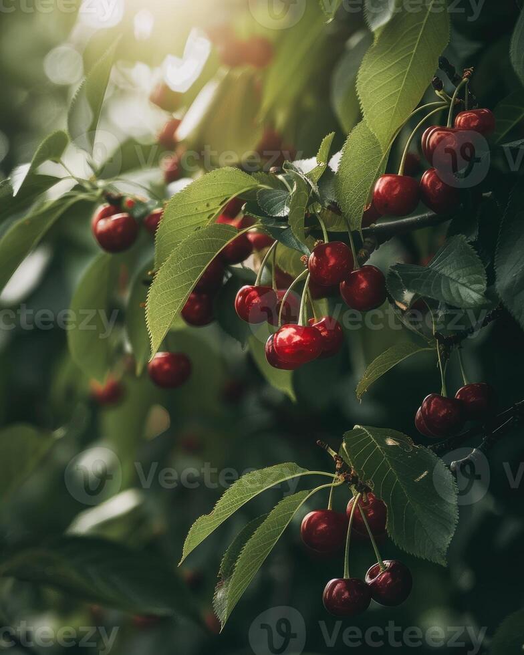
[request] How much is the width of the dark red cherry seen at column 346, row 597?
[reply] 0.9 inches
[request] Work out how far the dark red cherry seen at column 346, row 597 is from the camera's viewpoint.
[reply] 19.8 inches
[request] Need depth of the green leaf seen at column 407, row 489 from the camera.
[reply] 18.7 inches
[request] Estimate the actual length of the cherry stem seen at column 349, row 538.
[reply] 1.6 inches
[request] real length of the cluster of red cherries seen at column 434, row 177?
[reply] 3.1 inches
